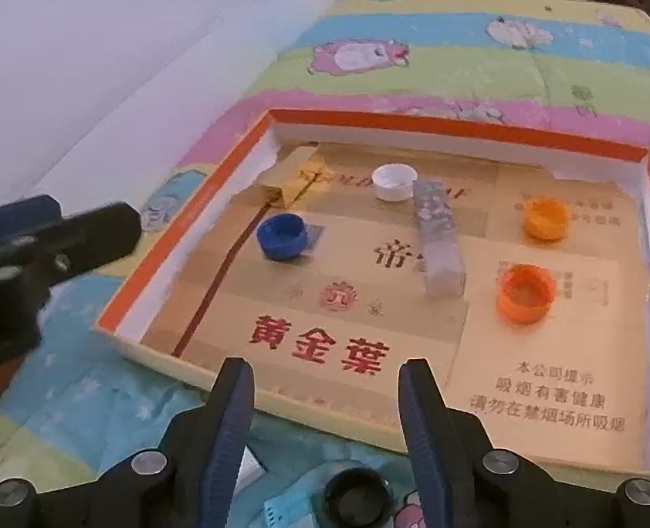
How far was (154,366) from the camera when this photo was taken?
0.243m

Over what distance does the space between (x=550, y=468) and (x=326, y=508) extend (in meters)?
0.094

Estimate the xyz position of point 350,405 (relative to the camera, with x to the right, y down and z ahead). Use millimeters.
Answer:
(12, 69, 223)

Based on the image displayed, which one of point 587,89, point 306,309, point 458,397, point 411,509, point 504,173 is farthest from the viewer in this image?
point 587,89

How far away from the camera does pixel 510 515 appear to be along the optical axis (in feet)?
0.209

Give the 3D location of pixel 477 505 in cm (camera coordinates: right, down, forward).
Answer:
(2.6, 4.2, 7.2)

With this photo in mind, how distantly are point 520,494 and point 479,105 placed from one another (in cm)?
37.7

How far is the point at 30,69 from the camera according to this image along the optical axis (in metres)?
0.261

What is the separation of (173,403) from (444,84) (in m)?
0.363

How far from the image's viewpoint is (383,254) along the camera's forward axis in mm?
279

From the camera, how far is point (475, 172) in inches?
12.66

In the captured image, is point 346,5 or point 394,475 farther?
point 346,5

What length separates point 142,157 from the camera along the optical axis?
381mm

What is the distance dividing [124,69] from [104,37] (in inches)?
1.35

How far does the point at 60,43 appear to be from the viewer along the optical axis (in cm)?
27.9

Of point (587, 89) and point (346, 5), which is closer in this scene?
point (587, 89)

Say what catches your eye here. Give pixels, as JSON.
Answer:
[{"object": "clear box", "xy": [438, 236]}]

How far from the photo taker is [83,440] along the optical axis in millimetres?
231
